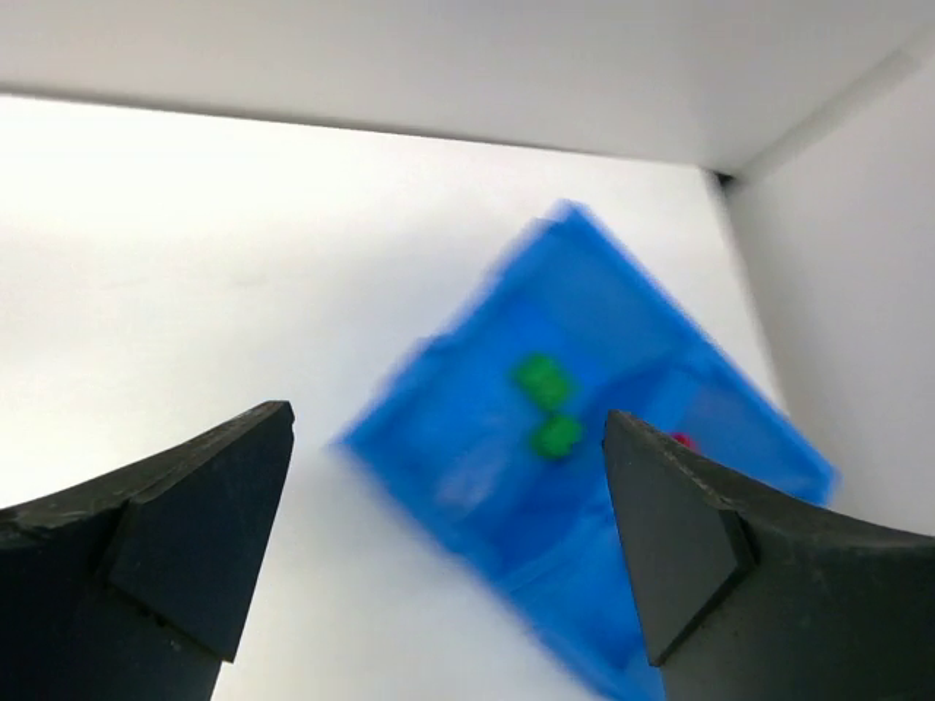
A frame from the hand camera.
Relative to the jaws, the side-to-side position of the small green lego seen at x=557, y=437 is 7.6cm to the right.
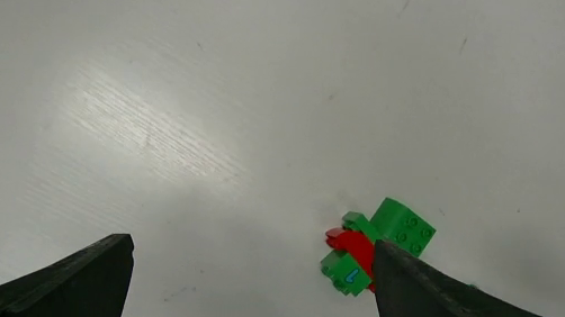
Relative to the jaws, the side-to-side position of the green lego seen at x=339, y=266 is 6.1cm to the right.
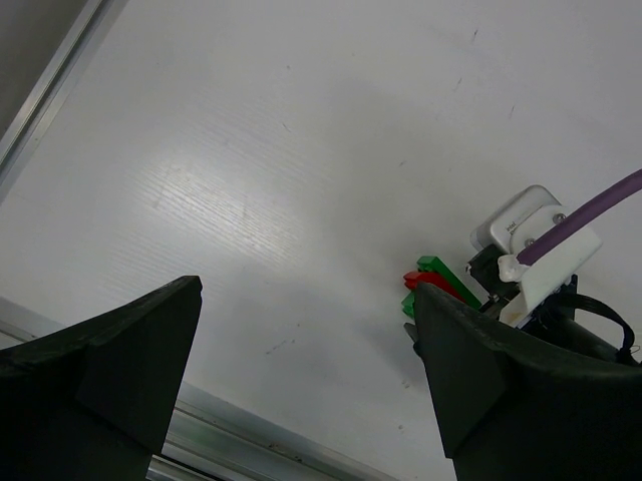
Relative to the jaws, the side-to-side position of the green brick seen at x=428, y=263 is 10.2cm to the right.
